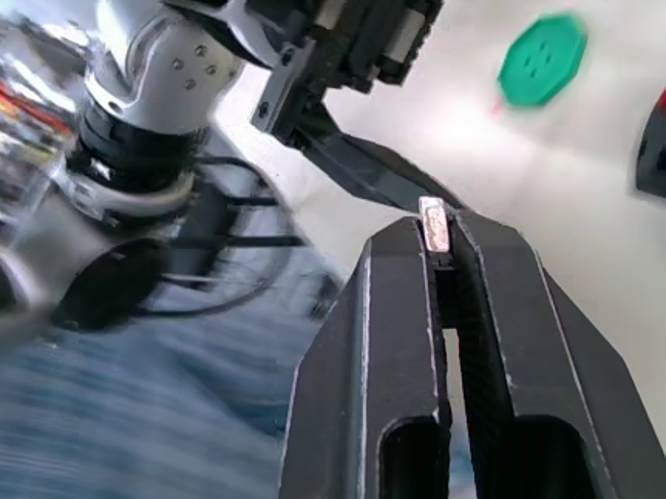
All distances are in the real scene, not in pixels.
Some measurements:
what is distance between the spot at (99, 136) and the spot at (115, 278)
0.082 metres.
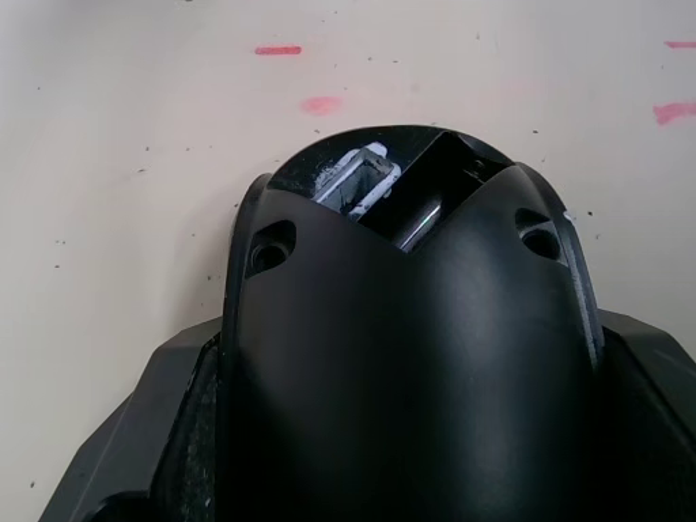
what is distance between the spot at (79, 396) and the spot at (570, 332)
0.089 metres.
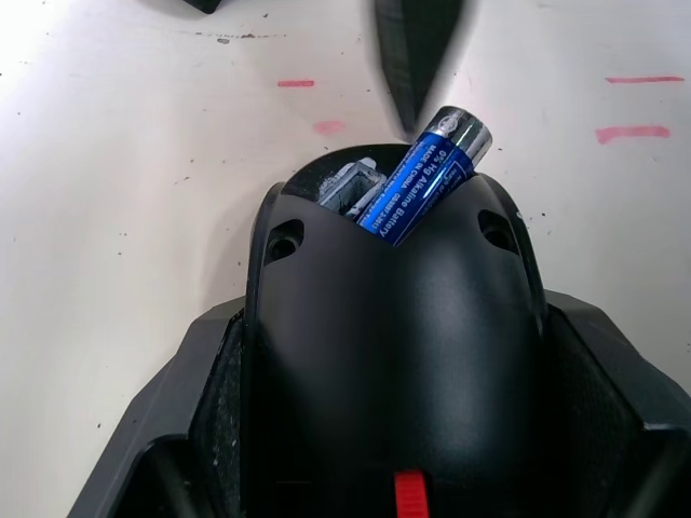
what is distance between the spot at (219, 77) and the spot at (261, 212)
0.067 metres.
